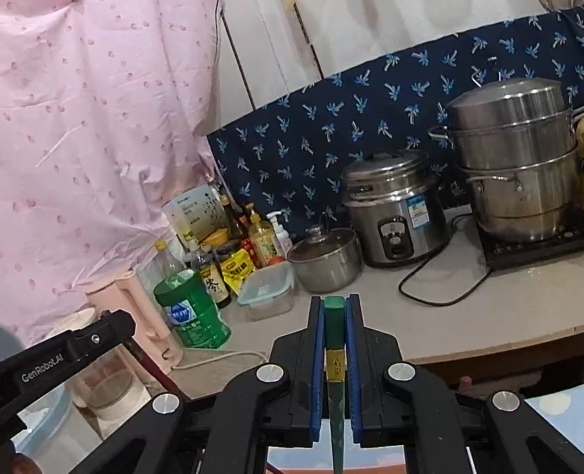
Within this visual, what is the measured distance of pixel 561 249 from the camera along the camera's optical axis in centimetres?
52.8

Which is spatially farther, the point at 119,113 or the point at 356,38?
the point at 356,38

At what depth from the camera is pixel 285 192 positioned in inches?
47.26

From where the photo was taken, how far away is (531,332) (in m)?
0.425

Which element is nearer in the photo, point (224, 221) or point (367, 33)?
point (367, 33)

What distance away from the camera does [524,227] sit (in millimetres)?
563

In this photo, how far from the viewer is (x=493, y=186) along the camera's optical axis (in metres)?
0.566

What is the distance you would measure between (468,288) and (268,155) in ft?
2.585

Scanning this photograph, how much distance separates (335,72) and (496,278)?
0.819 metres

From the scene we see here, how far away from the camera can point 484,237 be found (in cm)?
67.6

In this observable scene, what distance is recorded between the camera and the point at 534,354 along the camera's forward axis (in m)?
0.470

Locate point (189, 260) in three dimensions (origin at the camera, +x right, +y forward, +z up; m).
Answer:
(-0.331, 1.046, -0.076)

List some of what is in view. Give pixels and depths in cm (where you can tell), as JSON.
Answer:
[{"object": "dark green chopstick", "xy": [336, 419]}, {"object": "steel rice cooker", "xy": [393, 216], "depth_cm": 74.8}, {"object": "grey counter", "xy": [578, 289], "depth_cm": 44.0}]

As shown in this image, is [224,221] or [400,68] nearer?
[400,68]

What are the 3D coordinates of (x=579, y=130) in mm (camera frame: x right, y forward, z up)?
(656, 535, 244)

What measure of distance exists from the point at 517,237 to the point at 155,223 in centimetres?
98.9

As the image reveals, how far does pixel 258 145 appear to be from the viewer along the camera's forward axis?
113.5 cm

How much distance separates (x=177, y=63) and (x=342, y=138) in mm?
624
